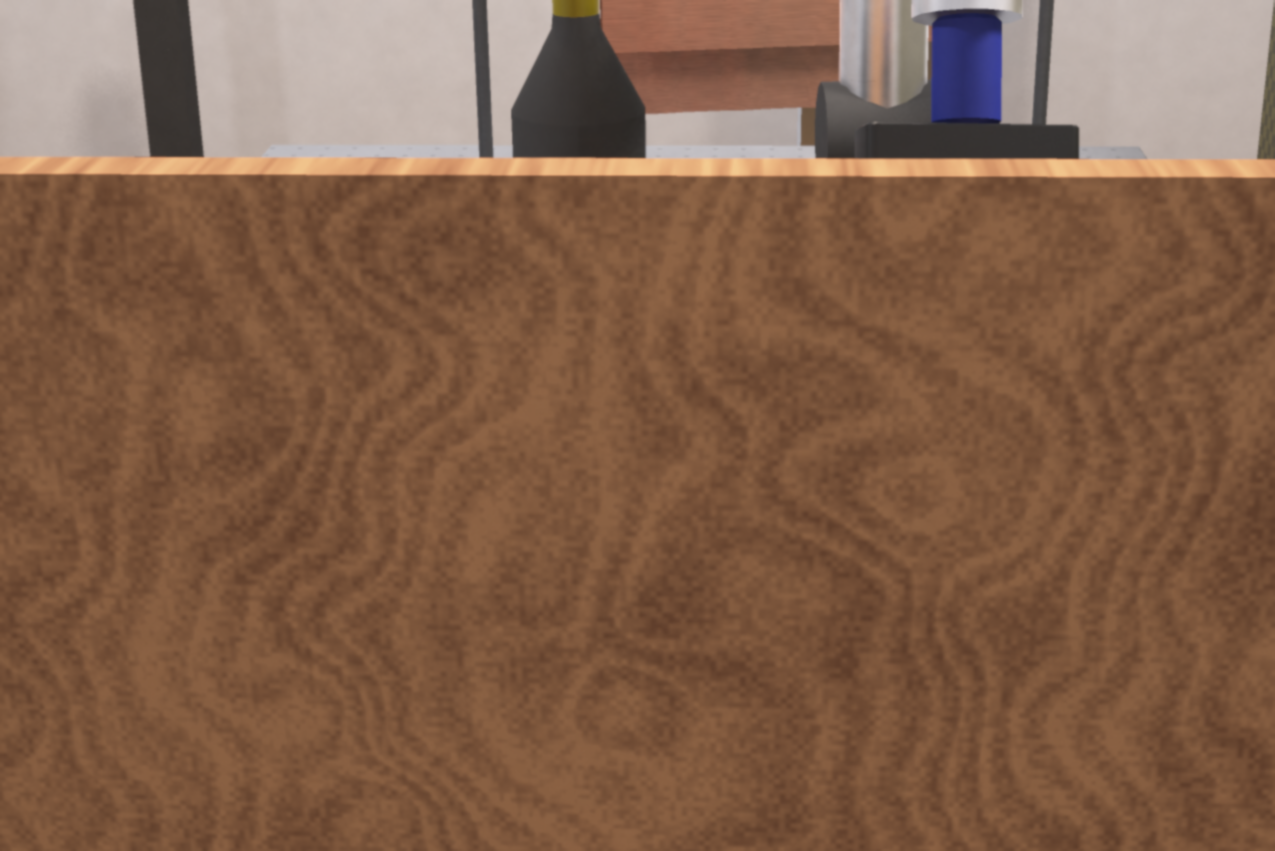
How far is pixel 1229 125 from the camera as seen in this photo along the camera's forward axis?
173.81 inches

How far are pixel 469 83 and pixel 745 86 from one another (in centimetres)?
260.2

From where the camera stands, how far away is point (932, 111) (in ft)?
3.777

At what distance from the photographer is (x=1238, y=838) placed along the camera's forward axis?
68.0 centimetres

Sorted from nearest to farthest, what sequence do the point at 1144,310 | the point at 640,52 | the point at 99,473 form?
the point at 1144,310
the point at 99,473
the point at 640,52

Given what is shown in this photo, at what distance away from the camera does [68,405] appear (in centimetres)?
64.4

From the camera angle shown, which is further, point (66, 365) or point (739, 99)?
point (739, 99)

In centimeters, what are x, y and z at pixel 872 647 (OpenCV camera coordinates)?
(7.8, 7.3, 66.0)

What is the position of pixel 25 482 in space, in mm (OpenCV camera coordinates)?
(-201, 19, 656)

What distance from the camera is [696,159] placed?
2.031ft

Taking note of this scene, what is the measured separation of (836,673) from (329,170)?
23.3cm

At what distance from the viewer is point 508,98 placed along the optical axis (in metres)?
4.294

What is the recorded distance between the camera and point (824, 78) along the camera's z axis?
1.757 m

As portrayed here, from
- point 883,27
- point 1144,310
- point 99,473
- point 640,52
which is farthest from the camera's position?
point 640,52

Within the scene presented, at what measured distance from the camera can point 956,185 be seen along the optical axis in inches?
23.56

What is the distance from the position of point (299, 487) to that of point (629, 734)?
5.51 inches

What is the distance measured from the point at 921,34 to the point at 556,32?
298 mm

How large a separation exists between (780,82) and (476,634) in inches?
45.81

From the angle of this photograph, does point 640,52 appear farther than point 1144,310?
Yes

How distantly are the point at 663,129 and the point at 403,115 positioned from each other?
0.563m

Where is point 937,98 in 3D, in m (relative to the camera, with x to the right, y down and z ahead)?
(0.172, -0.188, 1.145)

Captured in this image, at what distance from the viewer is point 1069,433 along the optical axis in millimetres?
627
